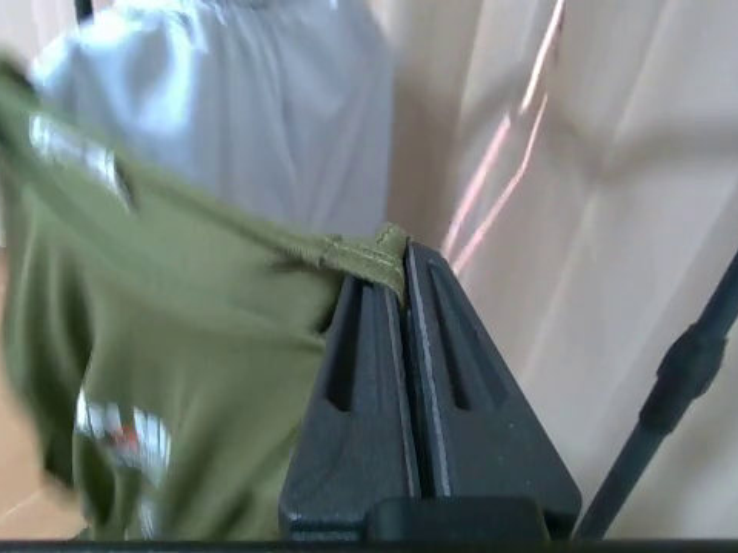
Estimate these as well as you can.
camera range to the point at 521,99: 0.606 metres
the point at 618,59-the point at 588,366 closer to camera: the point at 618,59
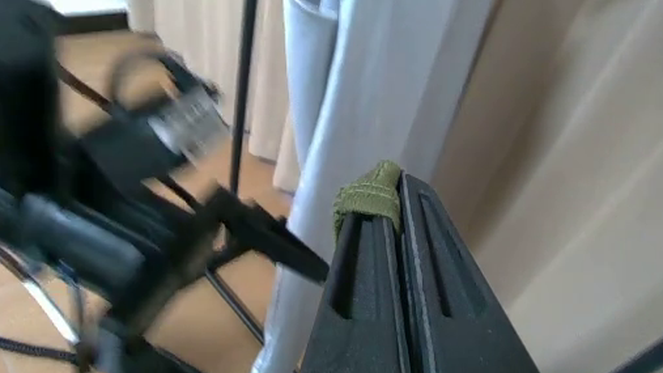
camera range to the point at 538,94: 0.659 metres
the point at 636,16-the point at 494,178 closer to camera: the point at 636,16
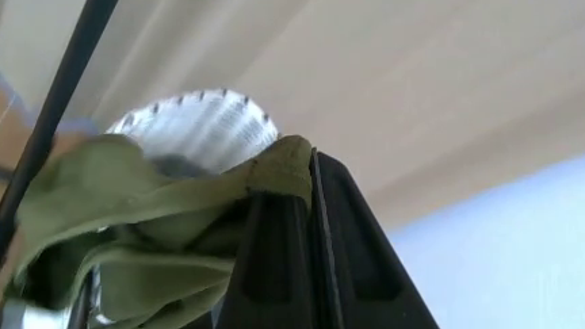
camera range to the point at 41,64: 0.761 metres
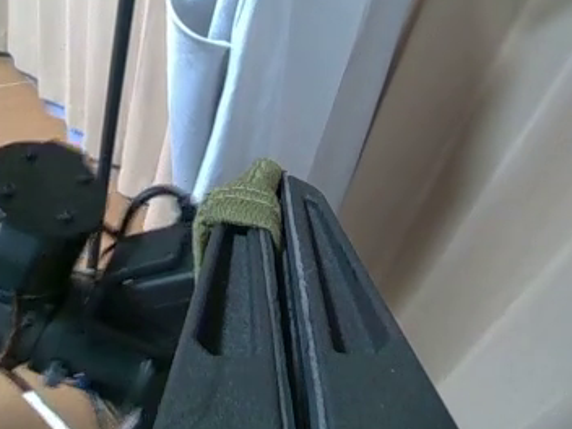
camera range to the point at 17,111: 1.554 metres
